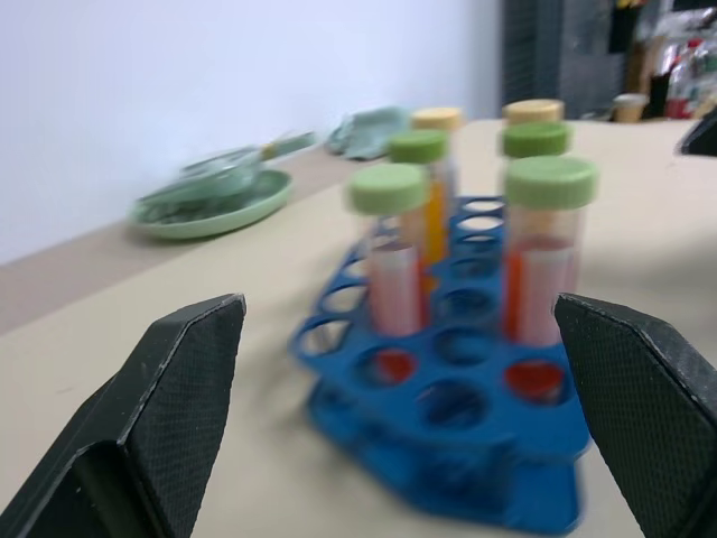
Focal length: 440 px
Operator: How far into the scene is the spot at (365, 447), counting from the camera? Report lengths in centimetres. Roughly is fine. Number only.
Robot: 20
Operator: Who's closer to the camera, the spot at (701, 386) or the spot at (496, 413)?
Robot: spot at (701, 386)
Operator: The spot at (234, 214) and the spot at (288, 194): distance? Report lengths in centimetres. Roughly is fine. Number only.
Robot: 9
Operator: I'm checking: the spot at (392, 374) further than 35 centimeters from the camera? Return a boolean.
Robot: False
